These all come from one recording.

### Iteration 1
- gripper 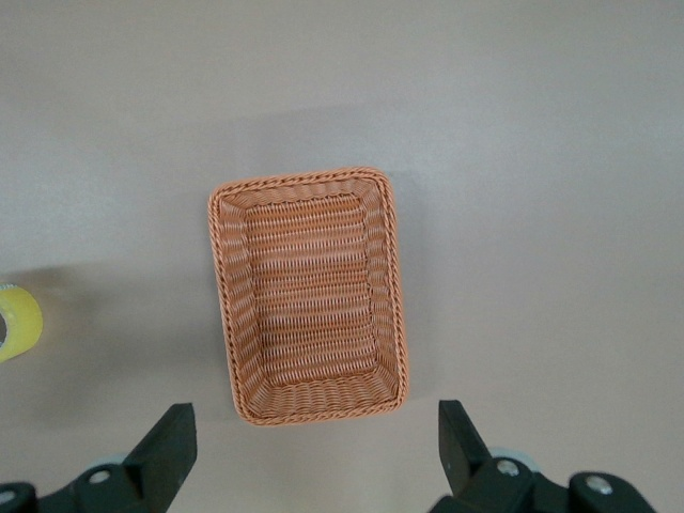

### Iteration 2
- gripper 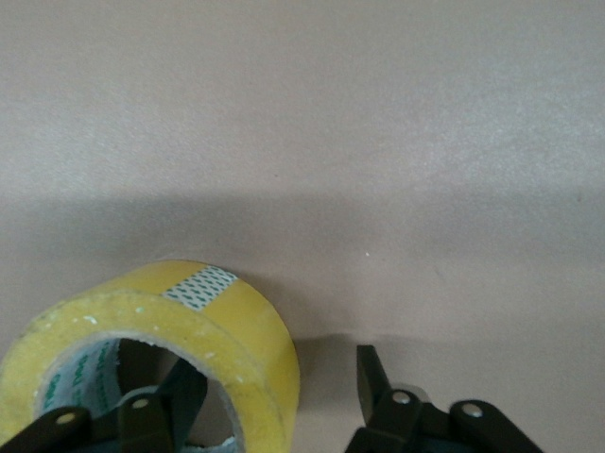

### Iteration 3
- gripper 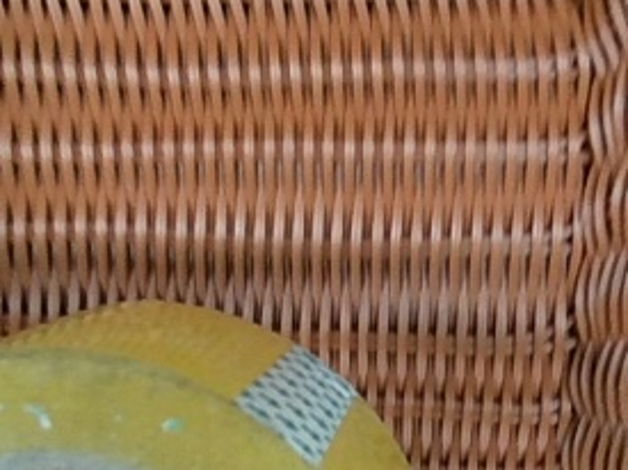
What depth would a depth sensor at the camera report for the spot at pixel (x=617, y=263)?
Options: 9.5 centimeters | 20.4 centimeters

20.4 centimeters

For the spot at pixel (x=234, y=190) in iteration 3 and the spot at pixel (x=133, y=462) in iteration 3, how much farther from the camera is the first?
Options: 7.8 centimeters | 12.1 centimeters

12.1 centimeters

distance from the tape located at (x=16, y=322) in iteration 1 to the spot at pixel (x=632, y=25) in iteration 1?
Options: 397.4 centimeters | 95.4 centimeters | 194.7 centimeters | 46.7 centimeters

95.4 centimeters

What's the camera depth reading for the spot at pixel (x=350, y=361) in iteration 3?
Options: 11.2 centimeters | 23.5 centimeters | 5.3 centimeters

23.5 centimeters

